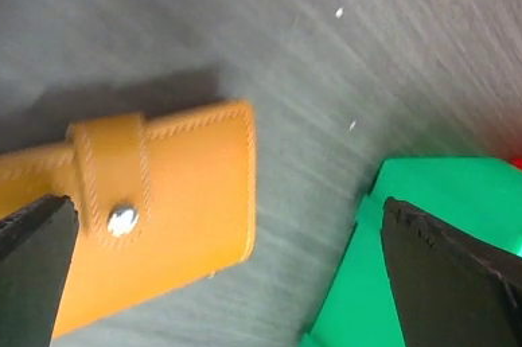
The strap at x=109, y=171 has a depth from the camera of 16 cm.
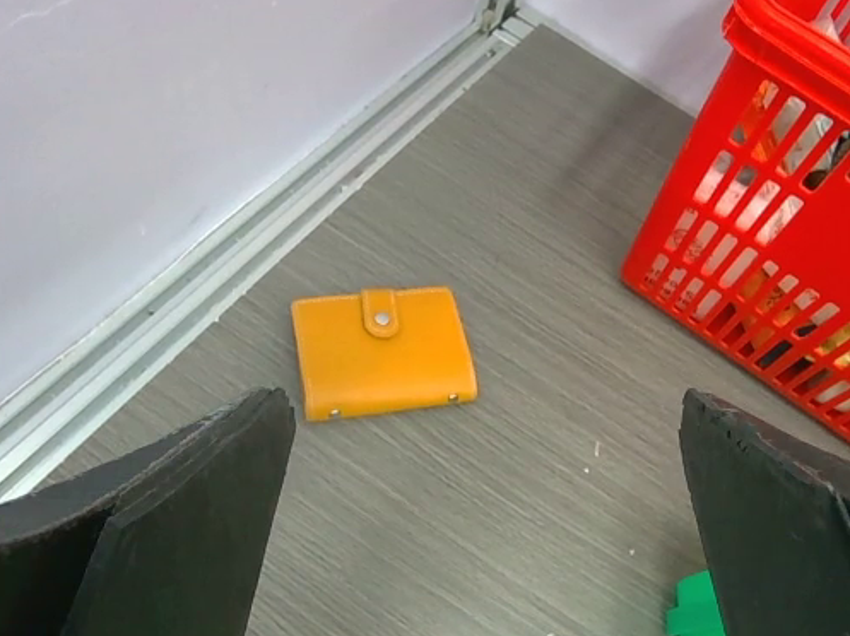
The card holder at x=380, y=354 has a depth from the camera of 40 cm.
